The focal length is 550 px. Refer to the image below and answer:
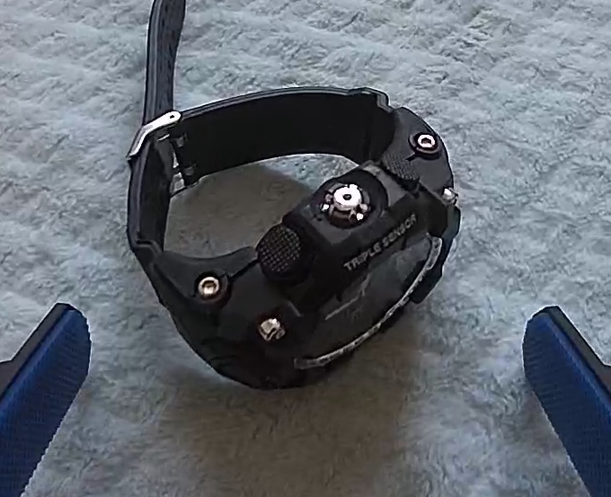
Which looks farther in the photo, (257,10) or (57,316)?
(257,10)

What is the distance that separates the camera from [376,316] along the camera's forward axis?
11.7 centimetres

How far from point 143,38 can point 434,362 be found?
0.131 metres

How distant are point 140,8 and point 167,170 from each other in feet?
0.261

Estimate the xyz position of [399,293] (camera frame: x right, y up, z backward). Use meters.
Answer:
(0.020, -0.010, -0.115)

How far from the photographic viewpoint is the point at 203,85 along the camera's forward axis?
6.11 inches

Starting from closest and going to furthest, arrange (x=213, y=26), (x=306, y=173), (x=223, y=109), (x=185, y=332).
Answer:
(x=185, y=332), (x=223, y=109), (x=306, y=173), (x=213, y=26)

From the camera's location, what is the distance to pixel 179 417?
4.62 inches

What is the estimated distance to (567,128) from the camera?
0.151 meters

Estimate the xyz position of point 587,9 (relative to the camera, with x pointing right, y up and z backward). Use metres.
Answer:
(0.108, 0.087, -0.175)

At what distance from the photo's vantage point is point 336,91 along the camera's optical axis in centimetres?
12.2

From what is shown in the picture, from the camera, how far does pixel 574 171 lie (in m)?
0.145

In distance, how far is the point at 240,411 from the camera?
0.119 m

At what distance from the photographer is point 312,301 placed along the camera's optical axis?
9.0 cm

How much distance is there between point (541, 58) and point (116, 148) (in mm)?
137

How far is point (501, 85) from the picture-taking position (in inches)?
6.21

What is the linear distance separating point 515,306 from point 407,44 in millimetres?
89

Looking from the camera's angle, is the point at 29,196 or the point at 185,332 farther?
the point at 29,196

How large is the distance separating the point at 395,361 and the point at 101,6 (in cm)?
15.1

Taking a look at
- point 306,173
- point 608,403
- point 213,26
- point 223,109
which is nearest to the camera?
point 608,403

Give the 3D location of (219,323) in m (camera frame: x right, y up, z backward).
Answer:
(-0.014, -0.013, -0.092)

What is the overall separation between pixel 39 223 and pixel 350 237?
0.092m

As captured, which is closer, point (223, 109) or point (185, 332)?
point (185, 332)
